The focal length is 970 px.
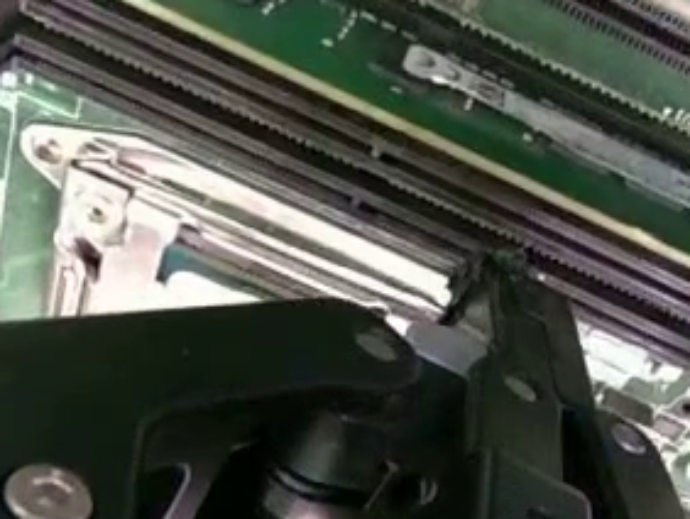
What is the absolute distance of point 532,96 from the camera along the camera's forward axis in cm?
14.4

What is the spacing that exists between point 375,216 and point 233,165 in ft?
0.084

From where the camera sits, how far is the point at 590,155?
0.135 metres

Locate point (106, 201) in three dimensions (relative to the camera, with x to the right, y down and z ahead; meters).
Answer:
(-0.042, -0.010, 0.178)

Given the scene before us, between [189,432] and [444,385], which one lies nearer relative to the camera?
[189,432]

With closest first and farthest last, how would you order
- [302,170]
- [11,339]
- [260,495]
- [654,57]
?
[11,339] → [260,495] → [654,57] → [302,170]

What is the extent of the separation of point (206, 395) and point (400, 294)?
3.42 inches

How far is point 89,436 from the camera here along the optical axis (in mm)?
82

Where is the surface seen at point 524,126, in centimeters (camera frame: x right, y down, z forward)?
(2.5, -1.8, 13.5)

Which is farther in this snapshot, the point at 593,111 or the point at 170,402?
the point at 593,111

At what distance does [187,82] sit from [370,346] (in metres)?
0.072

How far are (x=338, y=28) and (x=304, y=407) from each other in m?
0.059

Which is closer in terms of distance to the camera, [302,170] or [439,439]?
[439,439]

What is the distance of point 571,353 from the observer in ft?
0.454

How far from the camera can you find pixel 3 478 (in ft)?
0.242

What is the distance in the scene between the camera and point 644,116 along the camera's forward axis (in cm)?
15.0

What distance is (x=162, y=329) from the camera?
10.0 cm

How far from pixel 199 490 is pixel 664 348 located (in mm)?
98

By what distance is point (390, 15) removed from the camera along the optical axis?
0.147 meters

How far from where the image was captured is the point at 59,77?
168 millimetres

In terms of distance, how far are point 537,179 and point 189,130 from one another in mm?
67

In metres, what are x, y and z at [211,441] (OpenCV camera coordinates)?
(-0.013, 0.018, 0.097)

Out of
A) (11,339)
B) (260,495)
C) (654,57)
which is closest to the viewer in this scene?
(11,339)
